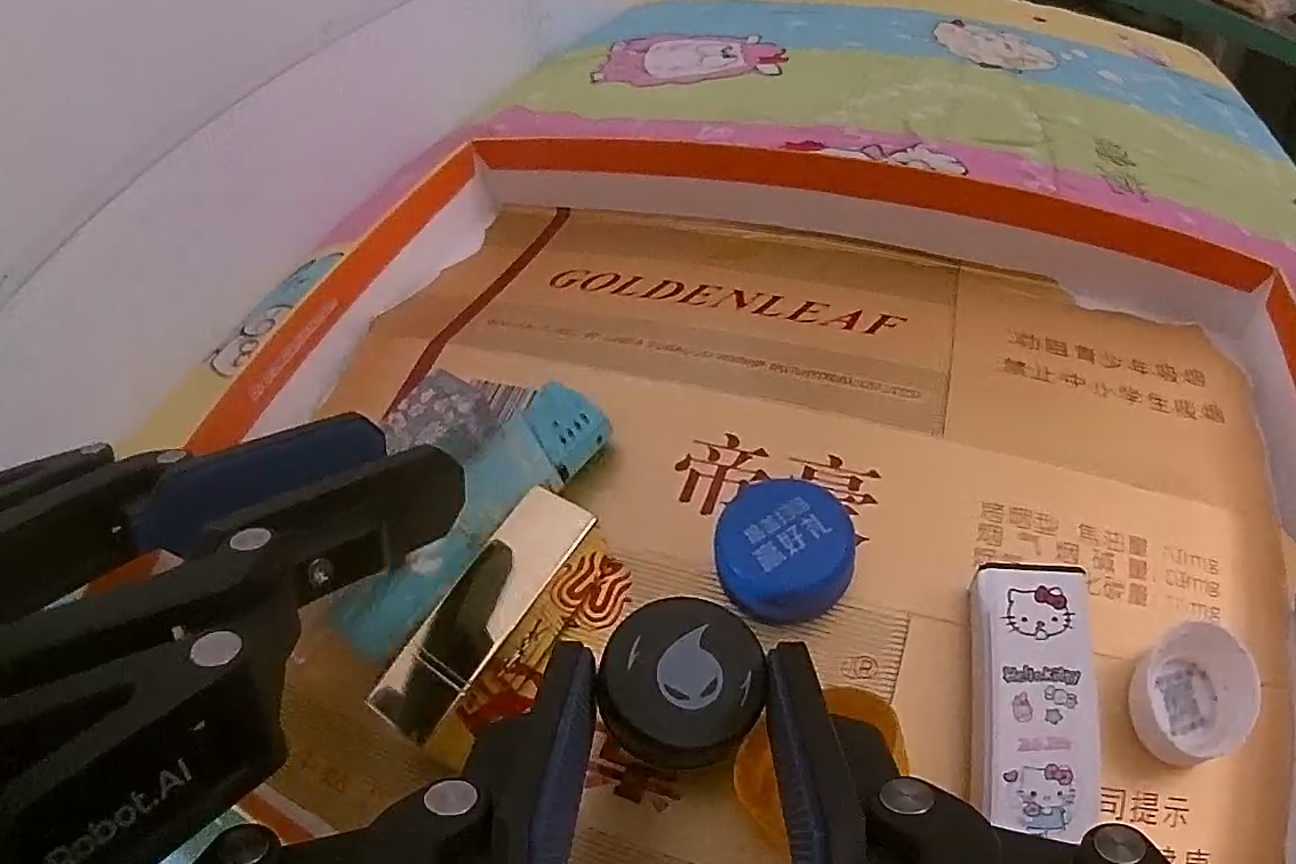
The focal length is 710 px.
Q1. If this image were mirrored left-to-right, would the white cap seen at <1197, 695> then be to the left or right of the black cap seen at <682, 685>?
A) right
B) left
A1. B

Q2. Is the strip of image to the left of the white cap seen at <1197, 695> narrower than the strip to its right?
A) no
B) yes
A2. A

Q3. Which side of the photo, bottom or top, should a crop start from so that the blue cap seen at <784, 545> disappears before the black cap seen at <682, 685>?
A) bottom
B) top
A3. B

